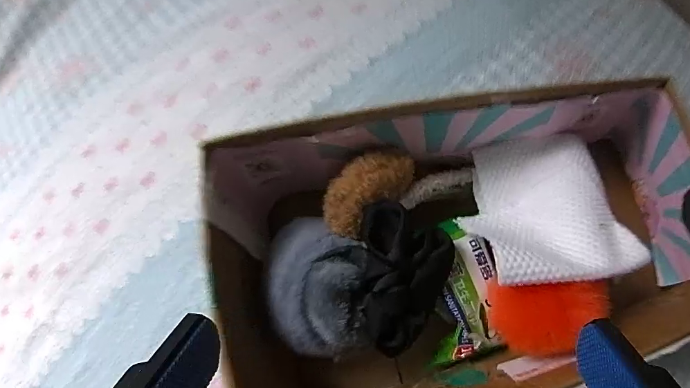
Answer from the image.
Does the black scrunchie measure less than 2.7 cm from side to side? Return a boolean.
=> false
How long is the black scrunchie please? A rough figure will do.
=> 8 cm
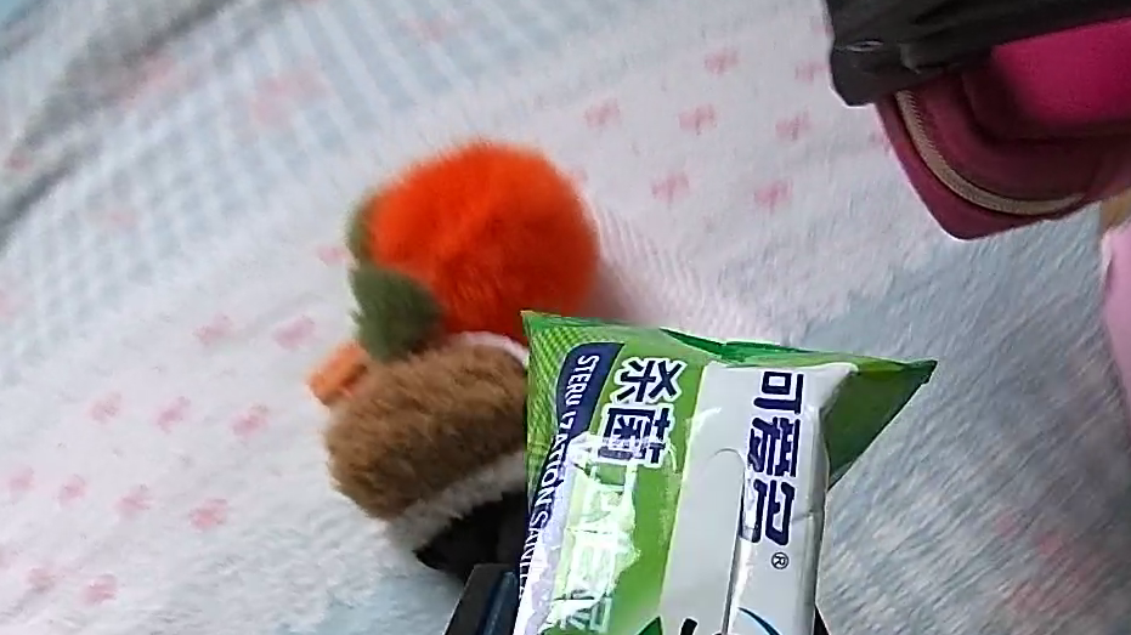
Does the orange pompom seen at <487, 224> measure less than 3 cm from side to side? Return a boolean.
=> false
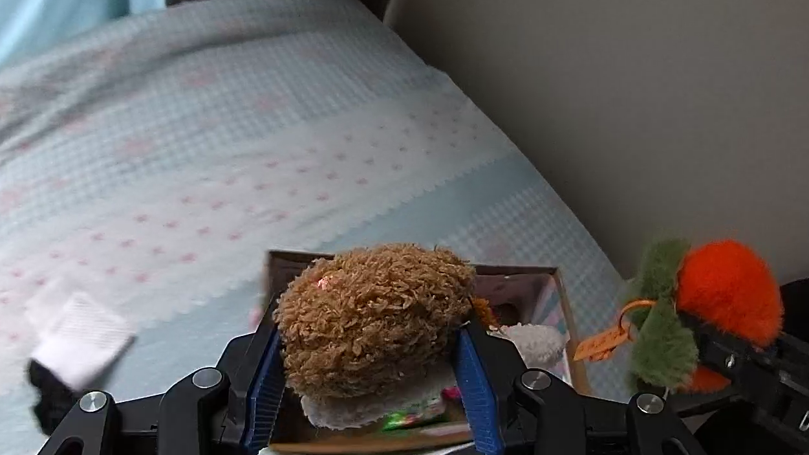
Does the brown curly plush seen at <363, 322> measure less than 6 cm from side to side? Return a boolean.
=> true
